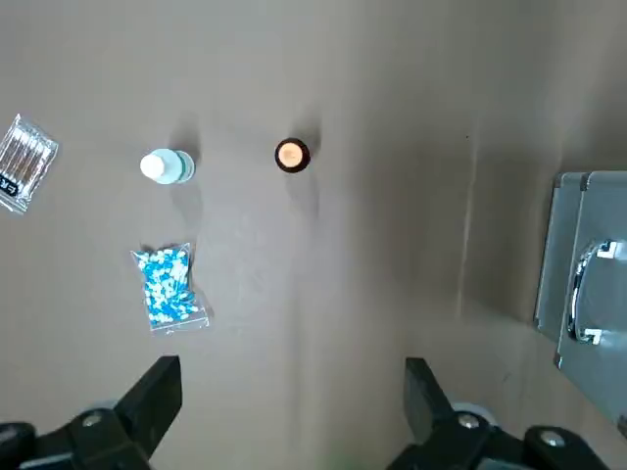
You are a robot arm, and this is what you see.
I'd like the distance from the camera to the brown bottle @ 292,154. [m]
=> The z-distance from the camera to the brown bottle @ 292,154 is 0.459 m.
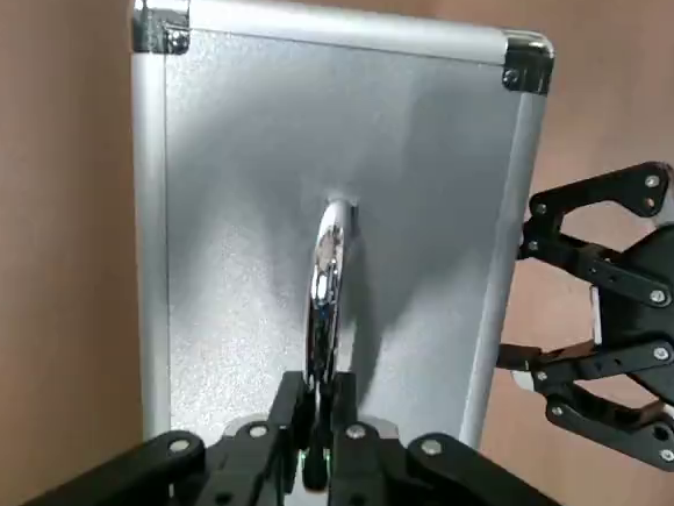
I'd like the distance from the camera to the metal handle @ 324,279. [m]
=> The z-distance from the camera to the metal handle @ 324,279 is 0.134 m.
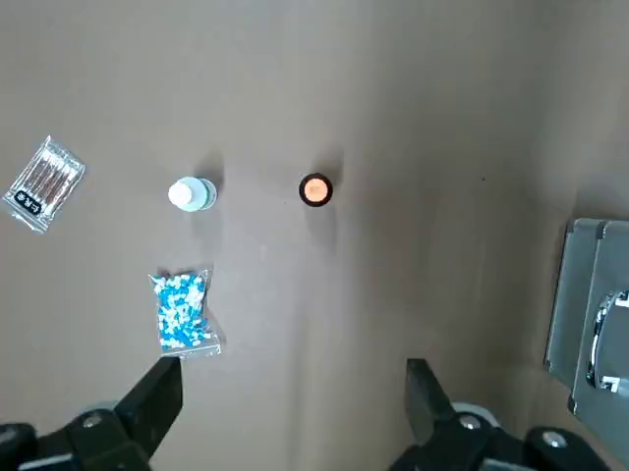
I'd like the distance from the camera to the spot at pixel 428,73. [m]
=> The z-distance from the camera to the spot at pixel 428,73 is 0.550 m.
